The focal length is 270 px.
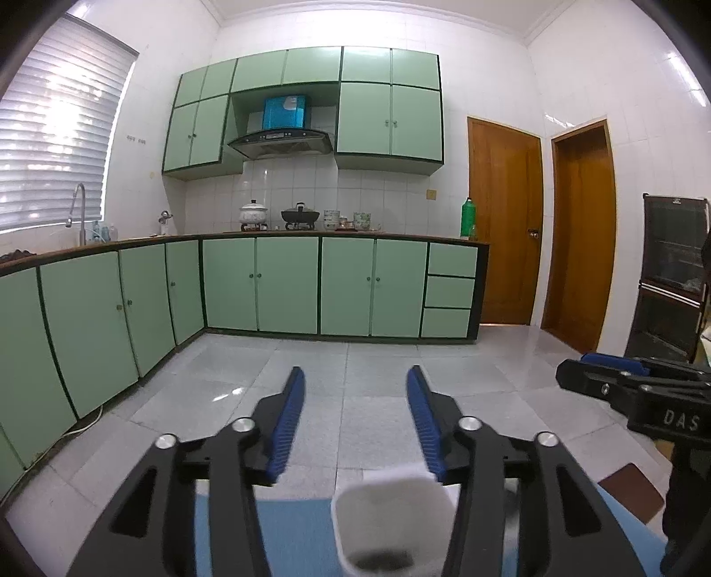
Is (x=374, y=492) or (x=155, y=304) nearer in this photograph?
(x=374, y=492)

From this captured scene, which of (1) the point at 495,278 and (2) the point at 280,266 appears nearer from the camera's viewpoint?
(2) the point at 280,266

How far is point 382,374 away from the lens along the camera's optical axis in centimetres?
150.8

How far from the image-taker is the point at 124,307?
0.987m

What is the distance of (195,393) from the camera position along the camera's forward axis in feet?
3.804

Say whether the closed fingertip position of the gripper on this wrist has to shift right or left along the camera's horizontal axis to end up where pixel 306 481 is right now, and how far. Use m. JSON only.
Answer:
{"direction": "left", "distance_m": 0.161}

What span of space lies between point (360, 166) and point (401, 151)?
414 millimetres

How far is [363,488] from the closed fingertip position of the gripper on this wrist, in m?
0.081

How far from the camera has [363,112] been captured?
159.5 cm

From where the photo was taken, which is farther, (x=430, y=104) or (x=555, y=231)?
(x=555, y=231)

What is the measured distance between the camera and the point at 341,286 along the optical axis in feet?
6.015

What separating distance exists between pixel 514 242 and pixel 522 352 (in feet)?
3.521

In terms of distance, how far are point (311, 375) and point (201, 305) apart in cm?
107.9

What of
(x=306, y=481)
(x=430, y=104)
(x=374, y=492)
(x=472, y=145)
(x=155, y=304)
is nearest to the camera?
(x=374, y=492)

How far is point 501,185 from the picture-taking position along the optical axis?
2092 mm

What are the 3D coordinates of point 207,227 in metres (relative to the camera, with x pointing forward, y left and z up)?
(2.216, 1.383, 0.701)

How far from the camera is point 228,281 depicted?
1.830 meters

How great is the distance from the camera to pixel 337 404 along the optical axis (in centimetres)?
122.2

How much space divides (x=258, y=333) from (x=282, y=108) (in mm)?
1795

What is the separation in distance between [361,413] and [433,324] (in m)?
0.965

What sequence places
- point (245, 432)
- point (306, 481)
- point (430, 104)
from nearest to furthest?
point (245, 432) → point (306, 481) → point (430, 104)

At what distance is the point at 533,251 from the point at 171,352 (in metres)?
3.178

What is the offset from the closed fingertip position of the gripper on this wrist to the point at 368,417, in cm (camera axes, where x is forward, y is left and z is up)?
(99.8, -5.9, -47.1)

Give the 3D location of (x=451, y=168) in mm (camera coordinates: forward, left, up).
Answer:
(2080, -846, 1179)

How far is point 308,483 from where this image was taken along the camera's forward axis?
29.67 inches

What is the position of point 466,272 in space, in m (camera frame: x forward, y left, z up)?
(1.783, -0.777, 0.209)

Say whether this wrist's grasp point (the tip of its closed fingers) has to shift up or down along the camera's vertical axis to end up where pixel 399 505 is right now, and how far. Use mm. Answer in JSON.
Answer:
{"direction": "down", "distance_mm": 96}
